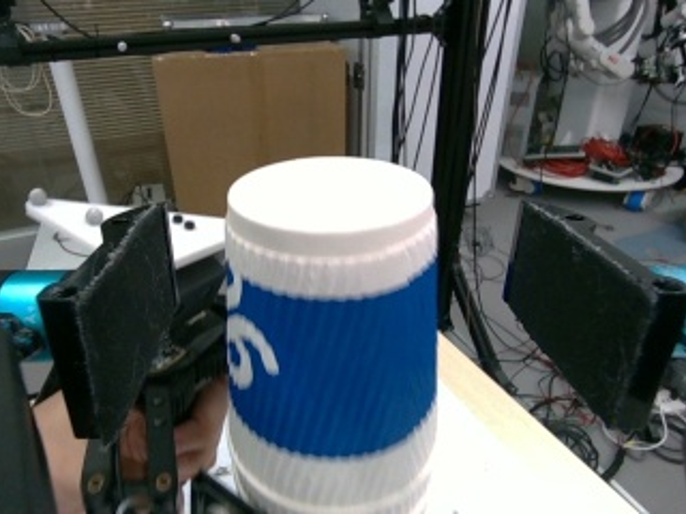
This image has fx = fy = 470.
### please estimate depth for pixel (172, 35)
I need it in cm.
97.9 cm.

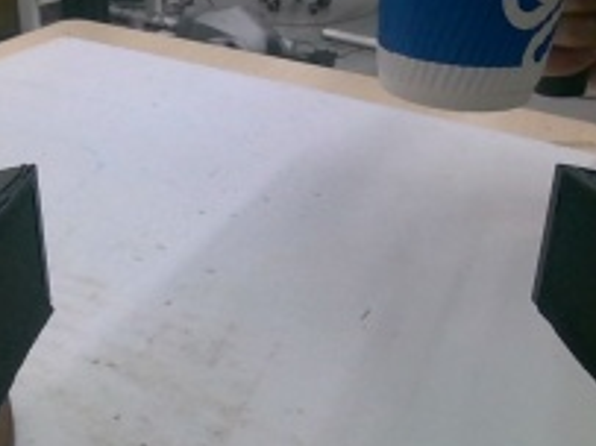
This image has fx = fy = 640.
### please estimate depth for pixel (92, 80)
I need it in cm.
52.9 cm.

